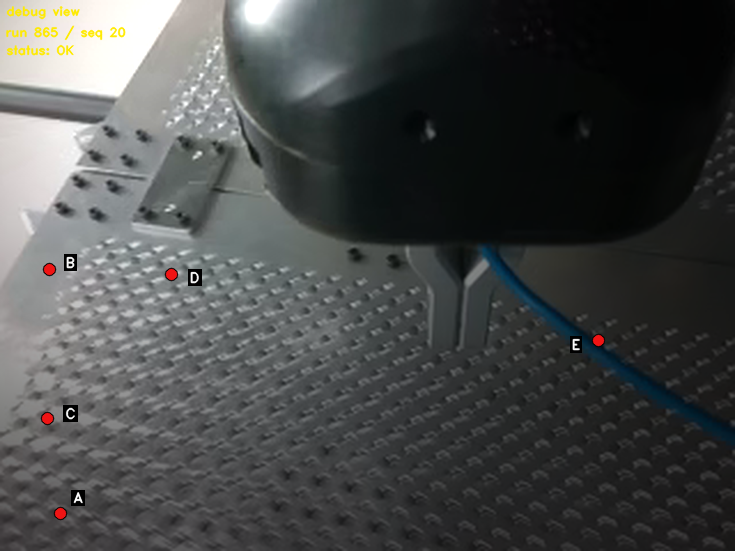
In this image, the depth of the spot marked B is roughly 542mm.
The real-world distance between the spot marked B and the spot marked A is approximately 193mm.
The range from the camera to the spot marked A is 430mm.
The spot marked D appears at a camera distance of 533mm.
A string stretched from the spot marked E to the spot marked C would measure 371mm.
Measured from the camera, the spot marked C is 469mm away.
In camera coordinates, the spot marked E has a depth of 470mm.
